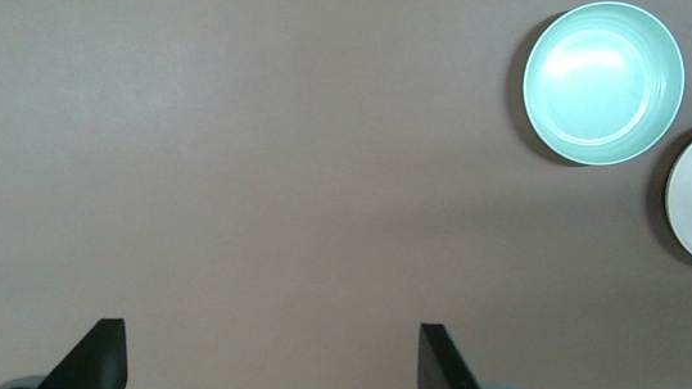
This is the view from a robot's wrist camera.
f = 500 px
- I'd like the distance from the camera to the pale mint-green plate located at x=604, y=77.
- 620 millimeters.
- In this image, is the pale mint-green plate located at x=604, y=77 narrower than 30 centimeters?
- Yep.
